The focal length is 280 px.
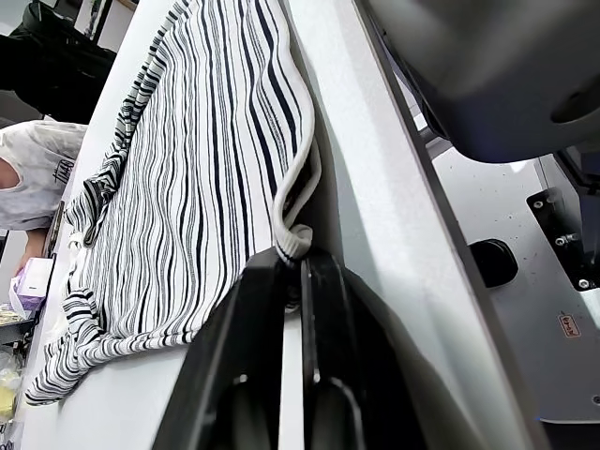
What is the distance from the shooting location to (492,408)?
64mm

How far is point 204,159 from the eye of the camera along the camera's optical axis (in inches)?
6.87

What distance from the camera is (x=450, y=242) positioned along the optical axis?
7.4 cm

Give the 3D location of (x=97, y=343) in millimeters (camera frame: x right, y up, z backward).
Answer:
(-171, -86, -237)

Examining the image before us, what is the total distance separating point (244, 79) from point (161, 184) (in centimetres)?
10.6

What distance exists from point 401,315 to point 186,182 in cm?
16.2

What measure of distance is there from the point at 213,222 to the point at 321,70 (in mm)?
89

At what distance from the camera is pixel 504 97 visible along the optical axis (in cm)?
11.0

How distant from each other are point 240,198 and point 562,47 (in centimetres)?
13.1

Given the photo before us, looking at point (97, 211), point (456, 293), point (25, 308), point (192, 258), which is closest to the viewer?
point (456, 293)

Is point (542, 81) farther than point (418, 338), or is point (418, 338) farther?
point (542, 81)

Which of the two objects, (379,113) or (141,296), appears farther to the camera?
(141,296)

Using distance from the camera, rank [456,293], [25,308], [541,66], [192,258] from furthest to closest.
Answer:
1. [25,308]
2. [192,258]
3. [541,66]
4. [456,293]

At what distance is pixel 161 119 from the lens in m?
0.257

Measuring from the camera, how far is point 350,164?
0.099 m

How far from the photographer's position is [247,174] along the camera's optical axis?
0.451 ft

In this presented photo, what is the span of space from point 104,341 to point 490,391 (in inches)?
10.26

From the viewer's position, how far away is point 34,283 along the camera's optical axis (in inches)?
26.40

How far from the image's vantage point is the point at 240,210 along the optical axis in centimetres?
13.6

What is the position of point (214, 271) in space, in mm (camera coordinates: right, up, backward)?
(-44, -15, -142)

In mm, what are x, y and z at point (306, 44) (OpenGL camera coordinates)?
(2, 89, -129)

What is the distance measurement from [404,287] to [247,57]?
0.156 m

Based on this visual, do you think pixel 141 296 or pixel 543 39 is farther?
pixel 141 296
